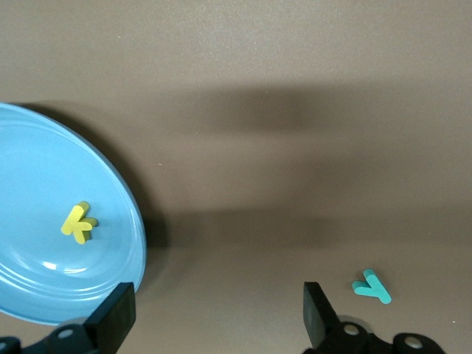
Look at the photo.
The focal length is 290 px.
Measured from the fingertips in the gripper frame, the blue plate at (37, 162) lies 146 mm left, 71 mm up and 62 mm forward.
